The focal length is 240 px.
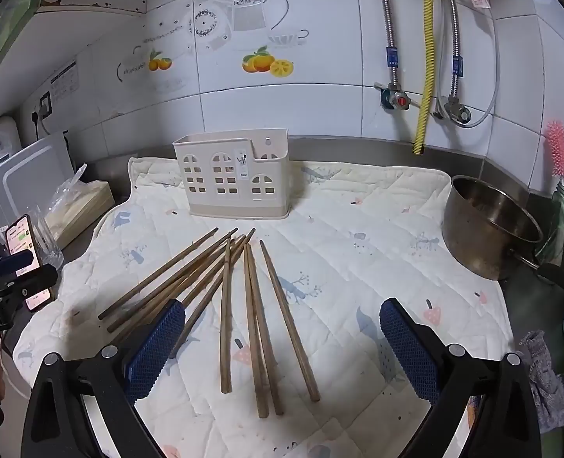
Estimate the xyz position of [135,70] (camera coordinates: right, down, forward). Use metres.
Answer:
(-0.343, -0.377, 0.397)

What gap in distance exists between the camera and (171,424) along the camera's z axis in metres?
0.142

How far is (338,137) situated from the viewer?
17.38 inches

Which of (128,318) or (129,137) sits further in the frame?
(129,137)

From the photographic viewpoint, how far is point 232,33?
350mm

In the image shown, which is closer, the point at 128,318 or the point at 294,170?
the point at 128,318

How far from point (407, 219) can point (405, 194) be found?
7.0 cm

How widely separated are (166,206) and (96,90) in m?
0.417

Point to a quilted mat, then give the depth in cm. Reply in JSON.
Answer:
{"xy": [379, 218], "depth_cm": 39.9}

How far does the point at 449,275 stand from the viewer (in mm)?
271

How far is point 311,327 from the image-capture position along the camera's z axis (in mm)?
233

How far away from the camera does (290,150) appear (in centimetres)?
45.8

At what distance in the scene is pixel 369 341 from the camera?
0.693ft

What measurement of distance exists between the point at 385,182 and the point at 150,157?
0.513m

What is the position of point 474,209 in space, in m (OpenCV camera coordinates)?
(0.251, -0.027, 0.239)

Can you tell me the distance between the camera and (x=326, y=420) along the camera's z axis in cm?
15.0

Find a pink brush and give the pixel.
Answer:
(559, 147)

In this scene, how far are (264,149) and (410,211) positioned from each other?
294 mm

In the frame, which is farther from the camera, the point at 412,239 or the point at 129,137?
the point at 129,137

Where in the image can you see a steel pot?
[488,225]
